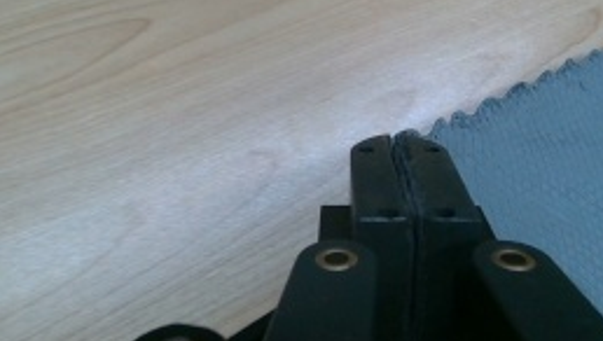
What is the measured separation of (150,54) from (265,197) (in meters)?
0.062

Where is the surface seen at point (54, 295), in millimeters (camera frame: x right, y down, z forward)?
(-65, 33, 142)

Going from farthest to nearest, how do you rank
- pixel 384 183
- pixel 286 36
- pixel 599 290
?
pixel 286 36, pixel 599 290, pixel 384 183

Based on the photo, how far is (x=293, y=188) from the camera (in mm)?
153

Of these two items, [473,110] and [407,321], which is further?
[473,110]

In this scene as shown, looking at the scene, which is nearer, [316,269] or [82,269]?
[316,269]

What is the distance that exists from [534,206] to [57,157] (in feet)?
0.467

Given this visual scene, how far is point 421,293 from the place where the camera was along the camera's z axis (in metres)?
0.081

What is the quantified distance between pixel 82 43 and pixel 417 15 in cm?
11.4

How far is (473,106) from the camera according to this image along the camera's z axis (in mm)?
164

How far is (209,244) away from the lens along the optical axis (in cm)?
14.7

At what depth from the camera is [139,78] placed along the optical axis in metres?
0.166

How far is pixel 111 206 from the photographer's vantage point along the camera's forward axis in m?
0.151

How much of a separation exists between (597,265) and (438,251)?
8.3 centimetres

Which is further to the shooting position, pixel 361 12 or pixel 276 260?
pixel 361 12

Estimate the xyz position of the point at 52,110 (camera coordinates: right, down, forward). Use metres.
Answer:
(-0.076, -0.018, 0.161)

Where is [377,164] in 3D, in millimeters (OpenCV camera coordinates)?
(15, -1, 101)

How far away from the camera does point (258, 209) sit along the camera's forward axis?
5.94 inches

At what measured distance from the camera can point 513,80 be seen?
16.8 centimetres

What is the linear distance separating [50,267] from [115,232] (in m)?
0.019

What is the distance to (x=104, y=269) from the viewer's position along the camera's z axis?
144 mm

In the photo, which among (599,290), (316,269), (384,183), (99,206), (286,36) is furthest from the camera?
(286,36)
